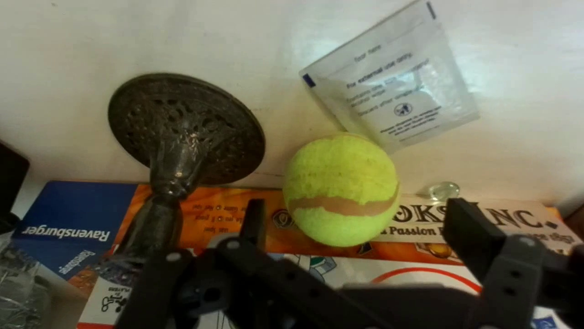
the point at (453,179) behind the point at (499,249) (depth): 3.9 inches.
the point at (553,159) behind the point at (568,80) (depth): 1.7 inches.
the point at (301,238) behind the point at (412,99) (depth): 1.7 inches.
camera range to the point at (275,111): 7.3 inches.
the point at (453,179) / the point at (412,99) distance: 3.1 inches.
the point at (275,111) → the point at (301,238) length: 3.3 inches.
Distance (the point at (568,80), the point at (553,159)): 2.4 inches.
